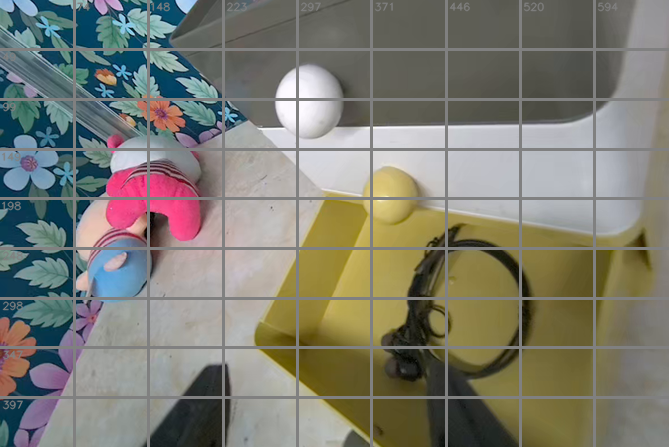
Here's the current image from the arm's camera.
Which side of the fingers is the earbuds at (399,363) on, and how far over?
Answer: 52 mm right
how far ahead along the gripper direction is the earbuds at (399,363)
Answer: 106 mm
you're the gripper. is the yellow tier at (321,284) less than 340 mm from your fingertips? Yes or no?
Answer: yes
